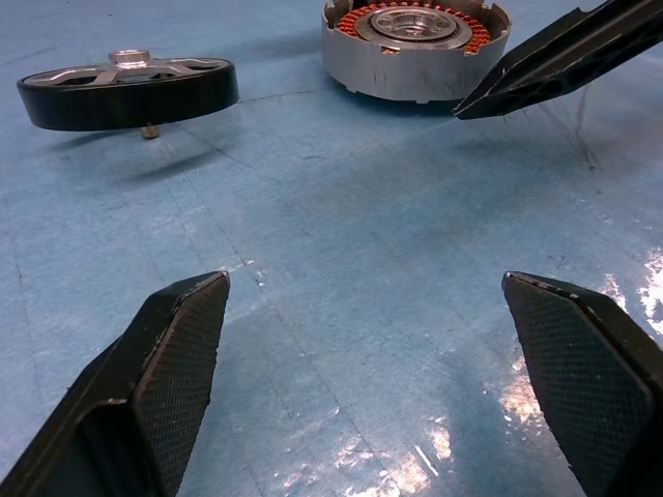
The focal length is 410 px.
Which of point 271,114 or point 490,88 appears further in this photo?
point 271,114

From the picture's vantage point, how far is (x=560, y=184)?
170 millimetres

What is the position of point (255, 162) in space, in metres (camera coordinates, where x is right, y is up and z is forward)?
(-0.032, 0.039, 0.177)

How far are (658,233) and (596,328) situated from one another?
11.4 centimetres

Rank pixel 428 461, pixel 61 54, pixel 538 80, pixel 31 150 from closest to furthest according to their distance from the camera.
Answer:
pixel 428 461
pixel 538 80
pixel 31 150
pixel 61 54

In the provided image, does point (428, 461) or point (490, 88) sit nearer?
point (428, 461)

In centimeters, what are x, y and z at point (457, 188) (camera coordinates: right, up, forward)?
(5.2, 2.5, 16.6)

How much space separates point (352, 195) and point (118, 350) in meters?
0.113

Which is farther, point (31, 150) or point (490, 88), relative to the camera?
point (31, 150)

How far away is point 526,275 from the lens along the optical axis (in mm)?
94

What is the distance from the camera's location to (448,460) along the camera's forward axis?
98 mm

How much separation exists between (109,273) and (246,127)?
96 mm

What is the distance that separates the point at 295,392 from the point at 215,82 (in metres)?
0.124

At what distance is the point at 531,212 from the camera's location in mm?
158

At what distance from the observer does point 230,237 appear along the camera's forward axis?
147 millimetres

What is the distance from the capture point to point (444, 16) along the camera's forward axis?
0.216 meters

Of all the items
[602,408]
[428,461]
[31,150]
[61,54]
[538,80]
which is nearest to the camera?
[602,408]

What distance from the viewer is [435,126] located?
198 millimetres

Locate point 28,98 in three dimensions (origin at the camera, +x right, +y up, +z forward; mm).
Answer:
(-112, 57, 150)

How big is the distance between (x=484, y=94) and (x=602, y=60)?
4.1 centimetres

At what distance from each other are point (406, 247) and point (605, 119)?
14.5cm

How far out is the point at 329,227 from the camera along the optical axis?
151 mm

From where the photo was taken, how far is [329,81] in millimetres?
228
